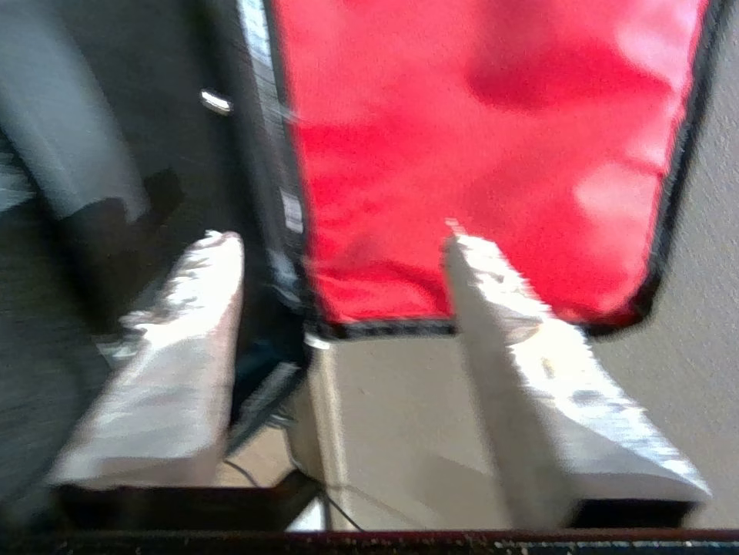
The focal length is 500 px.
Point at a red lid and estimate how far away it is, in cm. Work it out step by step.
Pixel: (464, 116)
Edges: (299, 162), (670, 162)
Span in the image = 670 - 299 = 371 px
Physical span ≈ 18.1 cm
Distance = focal length × physical span / span in the image = 500 × 18.1 / 371 = 24.4 cm
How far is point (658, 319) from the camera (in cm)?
28.4
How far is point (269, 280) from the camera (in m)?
0.304
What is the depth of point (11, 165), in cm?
18.0
